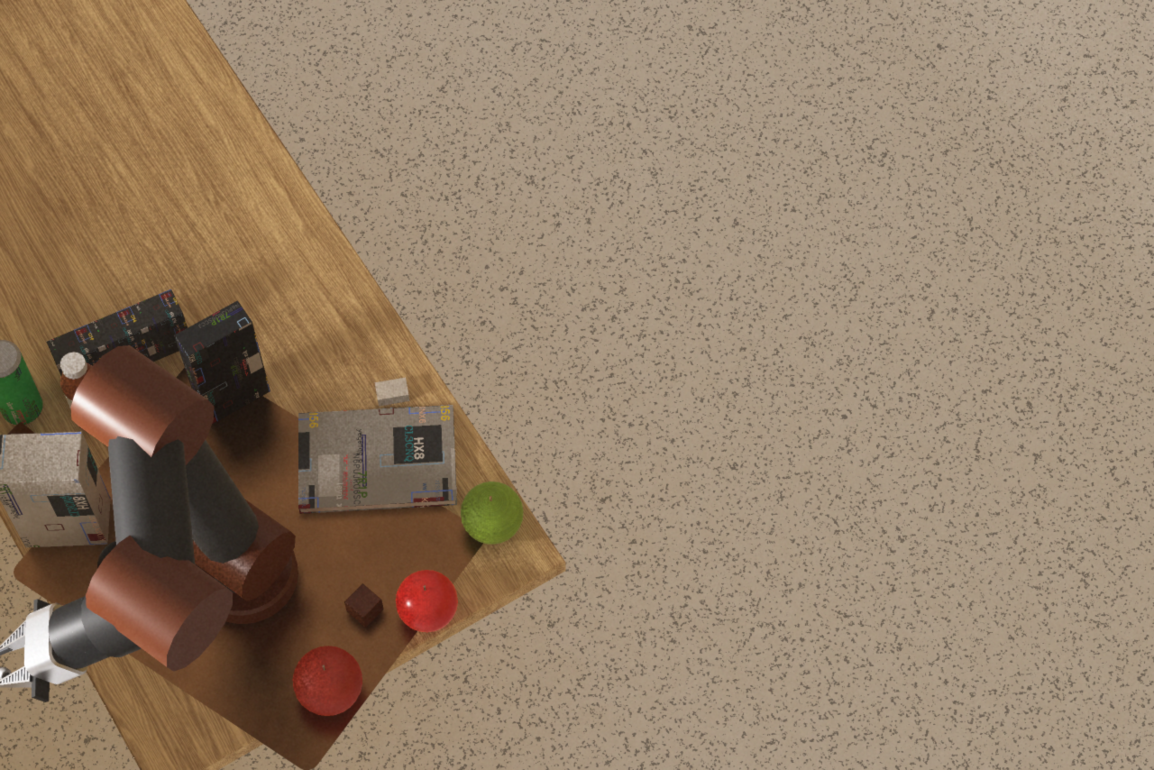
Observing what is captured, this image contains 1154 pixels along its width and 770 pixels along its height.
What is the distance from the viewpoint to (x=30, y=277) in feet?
9.706

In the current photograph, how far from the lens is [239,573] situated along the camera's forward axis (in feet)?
8.570

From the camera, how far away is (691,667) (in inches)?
132.28

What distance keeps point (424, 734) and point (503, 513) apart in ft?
2.306

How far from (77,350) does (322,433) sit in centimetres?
32.0

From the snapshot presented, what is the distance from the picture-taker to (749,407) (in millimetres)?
3566

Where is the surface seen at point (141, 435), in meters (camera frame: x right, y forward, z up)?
(-0.429, 2.224, -0.049)

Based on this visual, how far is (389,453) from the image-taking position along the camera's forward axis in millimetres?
2819

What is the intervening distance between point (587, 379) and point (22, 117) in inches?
39.05

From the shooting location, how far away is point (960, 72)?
12.696 feet

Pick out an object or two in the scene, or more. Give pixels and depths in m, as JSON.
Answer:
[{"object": "cube", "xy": [363, 605], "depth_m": 2.703}, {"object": "box", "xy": [126, 327], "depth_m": 2.824}]

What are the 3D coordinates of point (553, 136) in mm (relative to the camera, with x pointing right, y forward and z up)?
(-40, 3811, 419)

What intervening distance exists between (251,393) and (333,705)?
1.466 feet

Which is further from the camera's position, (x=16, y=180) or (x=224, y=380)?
(x=16, y=180)

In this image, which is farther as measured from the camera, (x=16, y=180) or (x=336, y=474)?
(x=16, y=180)

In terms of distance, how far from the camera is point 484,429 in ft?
11.643

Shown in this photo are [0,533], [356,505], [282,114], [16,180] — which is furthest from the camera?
[282,114]

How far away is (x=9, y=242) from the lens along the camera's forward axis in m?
2.983
